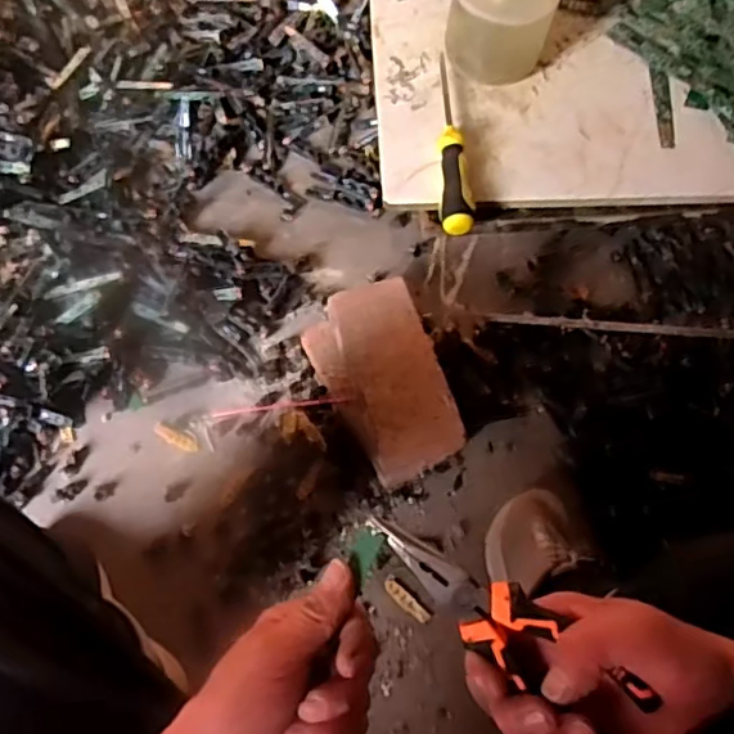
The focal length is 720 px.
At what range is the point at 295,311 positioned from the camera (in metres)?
0.962

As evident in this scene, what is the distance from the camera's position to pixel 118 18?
3.517 ft

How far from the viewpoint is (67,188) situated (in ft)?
3.338

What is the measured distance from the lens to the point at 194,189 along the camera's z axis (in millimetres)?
1016

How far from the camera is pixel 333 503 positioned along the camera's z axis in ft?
2.815

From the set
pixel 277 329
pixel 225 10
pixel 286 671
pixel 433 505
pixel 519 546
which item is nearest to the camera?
pixel 286 671

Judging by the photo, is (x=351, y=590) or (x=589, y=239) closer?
(x=351, y=590)

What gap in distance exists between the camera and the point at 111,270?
0.935 metres

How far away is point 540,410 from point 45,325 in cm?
62.1

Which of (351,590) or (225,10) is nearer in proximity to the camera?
(351,590)

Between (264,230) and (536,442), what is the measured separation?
0.469 meters

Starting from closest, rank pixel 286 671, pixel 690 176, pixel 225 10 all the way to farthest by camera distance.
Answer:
1. pixel 286 671
2. pixel 690 176
3. pixel 225 10

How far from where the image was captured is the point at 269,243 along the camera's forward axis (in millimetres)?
1010

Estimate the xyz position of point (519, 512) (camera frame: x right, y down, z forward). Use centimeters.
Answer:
(16.9, 16.3, 81.8)

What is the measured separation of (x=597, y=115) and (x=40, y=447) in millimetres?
707

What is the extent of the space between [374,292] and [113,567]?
44.4 cm

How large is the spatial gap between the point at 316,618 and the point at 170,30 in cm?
100.7

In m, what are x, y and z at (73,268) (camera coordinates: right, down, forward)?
(-0.394, -0.132, 0.945)

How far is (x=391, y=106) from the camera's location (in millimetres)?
544

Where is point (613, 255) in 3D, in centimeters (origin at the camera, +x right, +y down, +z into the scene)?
(33.0, -15.0, 100.1)

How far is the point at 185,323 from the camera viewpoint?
35.81 inches

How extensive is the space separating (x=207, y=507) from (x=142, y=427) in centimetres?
14.0

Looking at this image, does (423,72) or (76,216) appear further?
(76,216)
